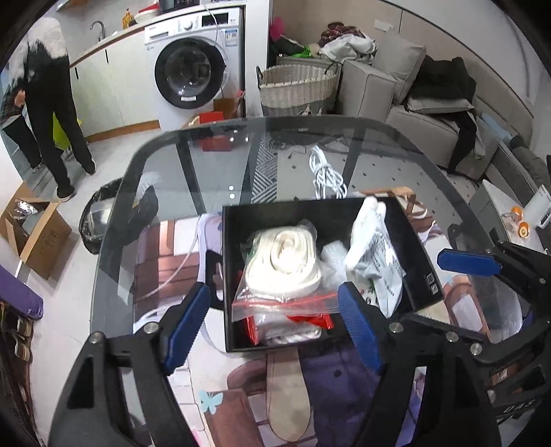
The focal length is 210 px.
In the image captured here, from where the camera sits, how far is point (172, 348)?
62 mm

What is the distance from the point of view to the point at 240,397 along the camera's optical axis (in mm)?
139

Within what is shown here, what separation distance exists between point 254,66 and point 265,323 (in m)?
1.269

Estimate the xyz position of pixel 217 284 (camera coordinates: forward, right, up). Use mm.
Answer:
(148, -42, -41)

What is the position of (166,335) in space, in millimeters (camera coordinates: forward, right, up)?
(65, -41, -40)

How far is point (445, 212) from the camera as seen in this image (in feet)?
1.022

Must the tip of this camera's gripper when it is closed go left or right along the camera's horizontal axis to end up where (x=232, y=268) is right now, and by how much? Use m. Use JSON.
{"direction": "left", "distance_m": 0.030}

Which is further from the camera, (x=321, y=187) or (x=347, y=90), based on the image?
(x=347, y=90)

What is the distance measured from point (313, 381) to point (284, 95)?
1.048 m

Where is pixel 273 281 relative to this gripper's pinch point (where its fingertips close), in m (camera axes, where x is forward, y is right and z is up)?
(0.005, -0.001, 0.000)

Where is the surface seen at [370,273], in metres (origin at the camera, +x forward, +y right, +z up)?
(0.138, 0.068, -0.032)

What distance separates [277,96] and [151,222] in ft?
2.917

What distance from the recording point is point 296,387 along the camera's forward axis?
5.76 inches

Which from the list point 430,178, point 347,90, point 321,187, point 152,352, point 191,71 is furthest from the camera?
point 347,90

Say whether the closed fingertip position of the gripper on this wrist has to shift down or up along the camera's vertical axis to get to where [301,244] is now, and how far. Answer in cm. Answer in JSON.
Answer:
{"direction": "up", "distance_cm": 2.2}

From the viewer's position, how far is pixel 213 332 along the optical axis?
0.174 meters

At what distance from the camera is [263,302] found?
5.02 inches

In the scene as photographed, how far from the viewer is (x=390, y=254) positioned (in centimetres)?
15.5

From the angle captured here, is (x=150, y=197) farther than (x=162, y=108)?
No

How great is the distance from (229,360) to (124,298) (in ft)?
0.448

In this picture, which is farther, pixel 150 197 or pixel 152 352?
pixel 150 197

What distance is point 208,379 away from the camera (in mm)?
146

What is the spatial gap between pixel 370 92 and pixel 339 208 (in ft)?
3.361

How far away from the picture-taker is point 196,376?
14.6cm

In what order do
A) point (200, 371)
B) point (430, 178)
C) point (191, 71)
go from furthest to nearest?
1. point (191, 71)
2. point (430, 178)
3. point (200, 371)

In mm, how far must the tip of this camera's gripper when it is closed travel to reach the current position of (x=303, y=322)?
41

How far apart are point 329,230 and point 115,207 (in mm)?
316
